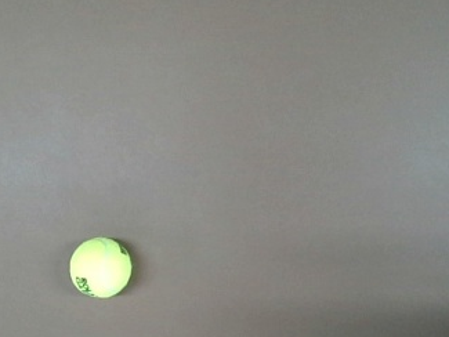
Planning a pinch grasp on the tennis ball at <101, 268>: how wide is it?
7.0 cm
